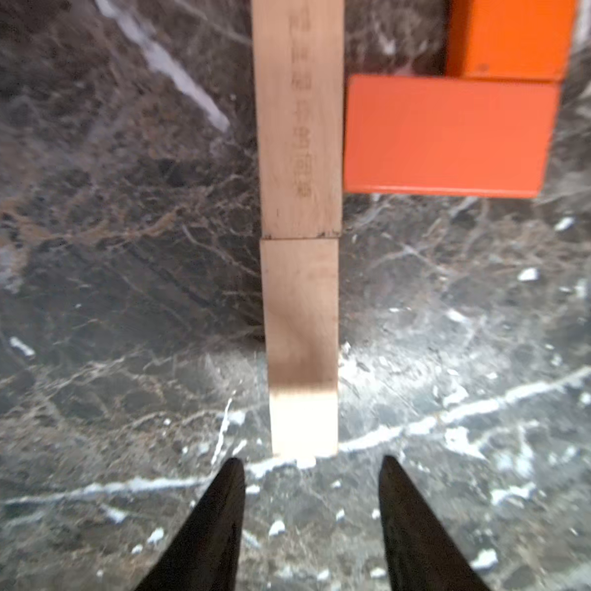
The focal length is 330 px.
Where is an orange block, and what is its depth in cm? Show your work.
Location: (439, 136)
Edge pixels: (346, 133), (549, 140)
Apparent span = √((549 - 346)² + (140 - 133)²) = 203 px
Physical span ≈ 6.0 cm
Distance = focal length · physical span / apparent span = 330 · 6.0 / 203 = 9.8 cm
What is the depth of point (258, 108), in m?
0.094
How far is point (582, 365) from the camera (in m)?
0.133
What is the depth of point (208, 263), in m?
0.119
